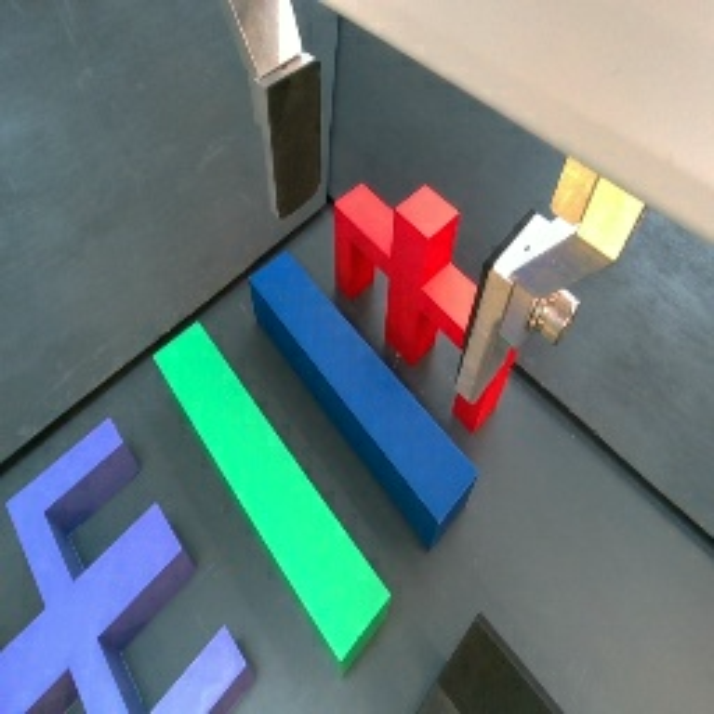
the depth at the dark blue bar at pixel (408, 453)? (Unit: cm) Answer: I'd estimate 27.2cm.
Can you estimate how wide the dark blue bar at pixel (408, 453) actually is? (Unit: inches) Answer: That'd be about 1.9in.
